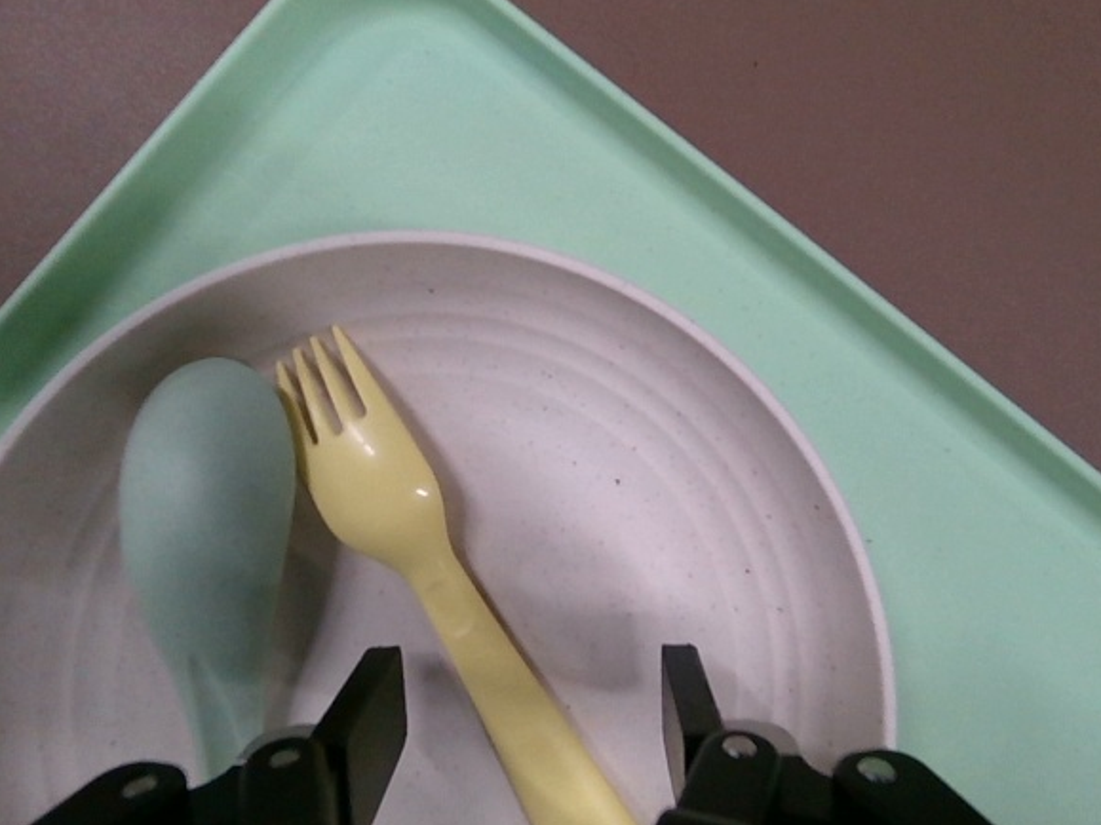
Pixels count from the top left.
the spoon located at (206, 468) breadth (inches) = 1.2
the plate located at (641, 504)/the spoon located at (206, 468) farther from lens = plate
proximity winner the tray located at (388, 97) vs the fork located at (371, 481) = fork
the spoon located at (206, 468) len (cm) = 7.1
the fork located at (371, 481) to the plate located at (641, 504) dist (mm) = 62
